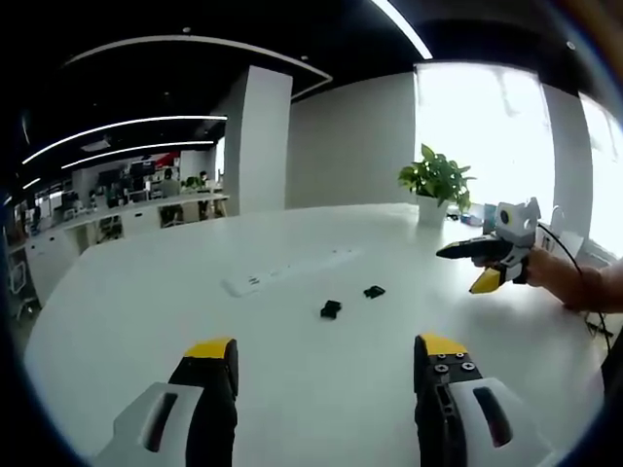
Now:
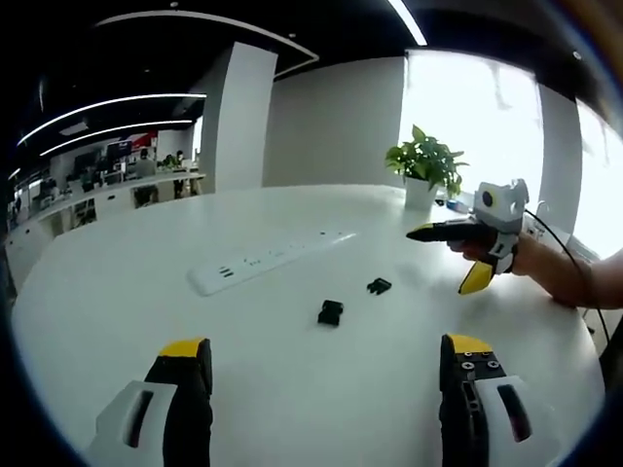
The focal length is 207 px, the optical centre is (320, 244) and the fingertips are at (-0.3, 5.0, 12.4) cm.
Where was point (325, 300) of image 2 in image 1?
[328, 300]
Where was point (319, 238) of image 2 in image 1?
[332, 255]
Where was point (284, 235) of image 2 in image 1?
[303, 253]
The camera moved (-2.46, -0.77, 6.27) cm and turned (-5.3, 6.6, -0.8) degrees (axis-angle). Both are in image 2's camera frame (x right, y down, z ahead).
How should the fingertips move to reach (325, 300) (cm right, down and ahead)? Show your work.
Match in image 1: (328, 300)
Lens distortion: small
With the camera's turn undone = (328, 300) rotated by (5.3, -6.6, 0.8) degrees = (304, 280)
Parallax in x = 304 - 325 = -21 px
Pixels from centre = 304 - 320 = -16 px
Depth = (focal length * move right - pixels from centre * move ahead) / parallax = (207 * (-2.46) - (-16) * 6.27) / (-21) = (-509.22 - (-100.32)) / (-21) = -408.9 / (-21) = 19.5 cm
Right of the camera = (x - centre x) * depth / focal length = (325 - 320) * 19.5 / 207 = 0.5 cm
Down from the camera = (y - centre y) * depth / focal length = (300 - 244) * 19.5 / 207 = 5.3 cm
From the fingertips = (right, down, depth) - fingertips = (0.5, 5.3, 19.5) - (-0.3, 5.0, 12.4) = (0.8, 0.3, 7.1) cm
If I closed now, would that point be between the fingertips? no
